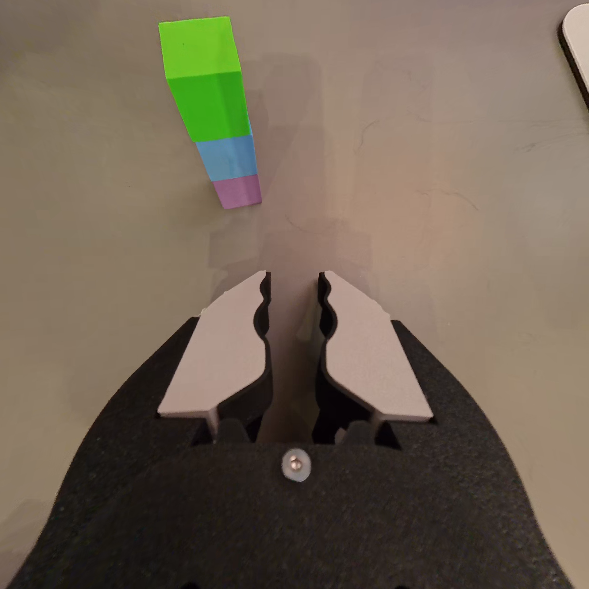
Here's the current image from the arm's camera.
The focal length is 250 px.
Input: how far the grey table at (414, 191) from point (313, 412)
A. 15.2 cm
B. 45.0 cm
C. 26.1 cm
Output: A.
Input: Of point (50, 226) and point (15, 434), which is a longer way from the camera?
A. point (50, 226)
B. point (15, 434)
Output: A.
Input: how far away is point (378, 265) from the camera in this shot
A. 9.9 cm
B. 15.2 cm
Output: B.
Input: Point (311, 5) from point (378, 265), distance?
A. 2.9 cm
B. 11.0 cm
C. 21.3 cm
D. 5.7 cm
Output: C.
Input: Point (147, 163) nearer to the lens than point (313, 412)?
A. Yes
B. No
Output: B.
